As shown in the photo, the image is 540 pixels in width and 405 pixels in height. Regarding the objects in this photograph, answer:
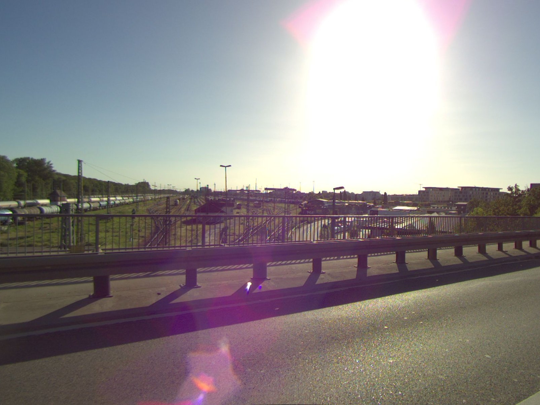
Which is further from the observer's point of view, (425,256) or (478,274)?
(425,256)

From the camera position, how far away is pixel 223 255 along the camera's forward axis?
5.78 m

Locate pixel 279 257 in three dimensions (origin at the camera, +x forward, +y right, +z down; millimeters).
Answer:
(6208, 189, 989)

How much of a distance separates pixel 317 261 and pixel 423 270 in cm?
259

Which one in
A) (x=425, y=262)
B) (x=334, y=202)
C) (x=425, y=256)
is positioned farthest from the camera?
(x=334, y=202)

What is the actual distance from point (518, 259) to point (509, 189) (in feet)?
206

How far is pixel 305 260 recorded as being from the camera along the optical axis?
26.3ft

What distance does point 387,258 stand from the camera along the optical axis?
8424 mm

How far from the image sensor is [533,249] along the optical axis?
11169 millimetres

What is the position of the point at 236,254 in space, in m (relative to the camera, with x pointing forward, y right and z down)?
(5.85, -0.57, 0.87)

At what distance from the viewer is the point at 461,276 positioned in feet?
23.3

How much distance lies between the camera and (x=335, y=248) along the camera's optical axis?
683 cm

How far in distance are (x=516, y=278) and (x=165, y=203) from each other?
126ft

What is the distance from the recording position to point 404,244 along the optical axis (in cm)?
797

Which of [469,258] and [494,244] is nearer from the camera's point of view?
[469,258]

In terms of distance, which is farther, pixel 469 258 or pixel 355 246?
pixel 469 258

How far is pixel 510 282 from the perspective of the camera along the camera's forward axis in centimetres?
646

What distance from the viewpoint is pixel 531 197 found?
62312 millimetres

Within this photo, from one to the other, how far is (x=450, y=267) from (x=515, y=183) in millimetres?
66957

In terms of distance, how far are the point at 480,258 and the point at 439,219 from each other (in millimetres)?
4744

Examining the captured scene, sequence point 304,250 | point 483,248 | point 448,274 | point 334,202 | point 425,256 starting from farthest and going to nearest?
point 334,202
point 483,248
point 425,256
point 448,274
point 304,250

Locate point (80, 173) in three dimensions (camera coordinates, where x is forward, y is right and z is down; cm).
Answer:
(5391, -2934, -424)

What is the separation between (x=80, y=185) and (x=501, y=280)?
58.5 metres
